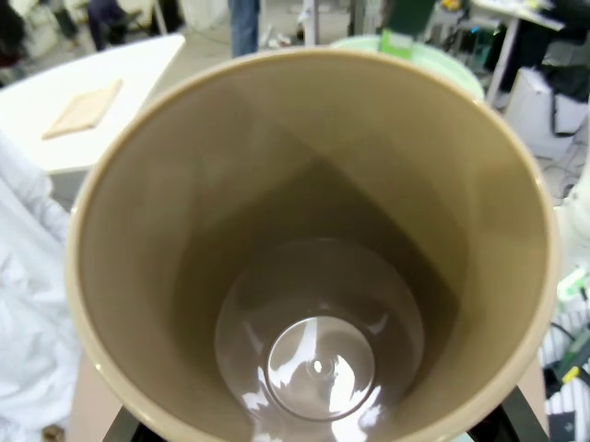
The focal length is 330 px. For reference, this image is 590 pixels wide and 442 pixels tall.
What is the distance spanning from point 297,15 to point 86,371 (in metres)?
3.596

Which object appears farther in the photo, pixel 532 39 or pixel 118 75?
pixel 532 39

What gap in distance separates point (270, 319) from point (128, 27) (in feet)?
12.017

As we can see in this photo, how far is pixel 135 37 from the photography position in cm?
307.1

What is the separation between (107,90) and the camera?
75.6 cm

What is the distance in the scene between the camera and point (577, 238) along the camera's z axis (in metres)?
0.417

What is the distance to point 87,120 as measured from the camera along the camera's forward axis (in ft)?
2.256

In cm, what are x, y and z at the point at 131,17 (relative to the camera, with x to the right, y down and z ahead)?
(-163.6, -208.7, 261.6)

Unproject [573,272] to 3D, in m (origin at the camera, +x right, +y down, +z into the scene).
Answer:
(0.505, 0.083, 0.451)

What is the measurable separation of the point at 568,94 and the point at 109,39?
3783 mm

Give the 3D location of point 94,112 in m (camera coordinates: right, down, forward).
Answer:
(-0.498, -0.282, 0.699)

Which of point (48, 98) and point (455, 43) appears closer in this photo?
point (48, 98)

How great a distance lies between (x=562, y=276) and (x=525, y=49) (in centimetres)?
177.1

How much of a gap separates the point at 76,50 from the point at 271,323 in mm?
4678

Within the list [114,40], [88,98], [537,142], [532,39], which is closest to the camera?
[88,98]

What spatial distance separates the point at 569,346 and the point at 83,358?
808mm

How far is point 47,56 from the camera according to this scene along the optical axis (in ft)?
10.782

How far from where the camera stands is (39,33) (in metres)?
3.159

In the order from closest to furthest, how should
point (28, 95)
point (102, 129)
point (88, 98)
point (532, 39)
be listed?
point (102, 129)
point (88, 98)
point (28, 95)
point (532, 39)

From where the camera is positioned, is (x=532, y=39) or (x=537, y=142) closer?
(x=532, y=39)

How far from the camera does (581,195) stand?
39.8 cm

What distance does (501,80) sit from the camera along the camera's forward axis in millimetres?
1725

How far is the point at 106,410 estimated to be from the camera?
1.053 ft
